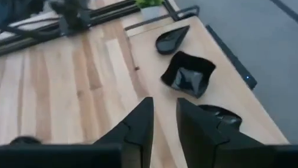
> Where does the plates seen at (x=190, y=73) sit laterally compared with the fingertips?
8.1 cm to the right
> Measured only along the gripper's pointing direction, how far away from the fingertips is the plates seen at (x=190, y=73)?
28.3 cm
